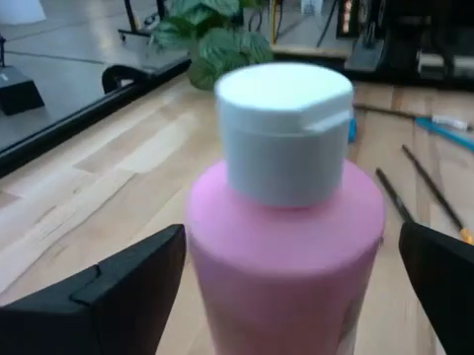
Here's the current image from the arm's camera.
Is the straight-line distance from the robot's fingertips to the pink paint bottle at most 6 cm?
Answer:
yes
In the image, to move the white cap near column 284, row 100 to the pink paint bottle, is the direction down or up?
Answer:
down
